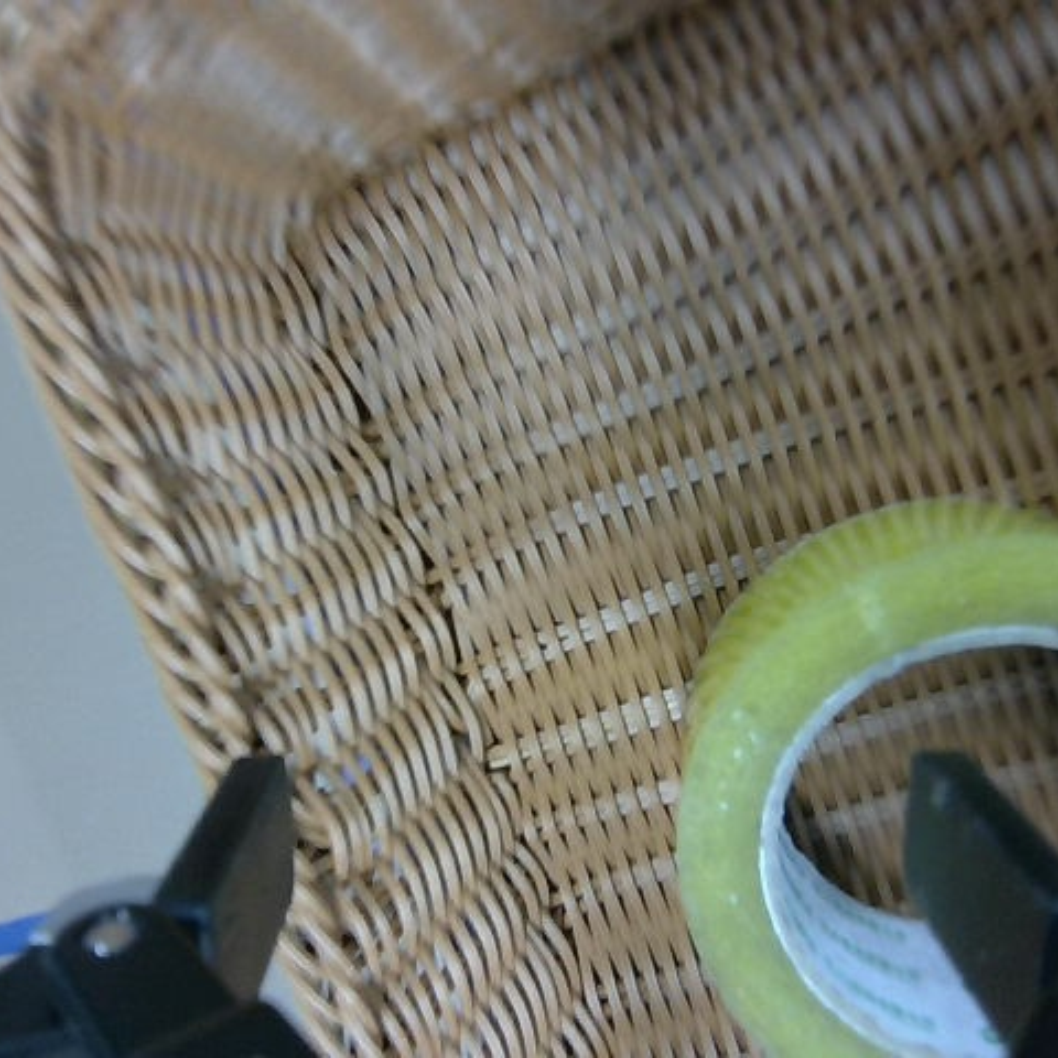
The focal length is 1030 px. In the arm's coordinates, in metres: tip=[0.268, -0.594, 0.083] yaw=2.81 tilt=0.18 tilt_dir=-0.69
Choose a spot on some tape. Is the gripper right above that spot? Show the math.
Tape: pixel (825, 975)
Where the gripper would land: (640, 644)
Offset right in the image ≈ 0.039 m
Offset up in the image ≈ -0.051 m
Image right, in the arm's axes = (cos(yaw), sin(yaw)) = (cos(2.81), sin(2.81)) = (-0.946, 0.326)
Image up, in the arm's axes = (-sin(yaw), cos(yaw)) = (-0.326, -0.946)
Move = offset right · image right + offset up · image up = 0.039 · (-0.946, 0.326) + (-0.051) · (-0.326, -0.946) = (-0.020, 0.061) m
Goal = tip + move = (0.268, -0.594) + (-0.020, 0.061) = (0.248, -0.533) m
Distance to move = √((-0.020)² + 0.061²) = 0.064 m
Lined up (within 0.02 m)? 0.064 ≥ 0.02, so no
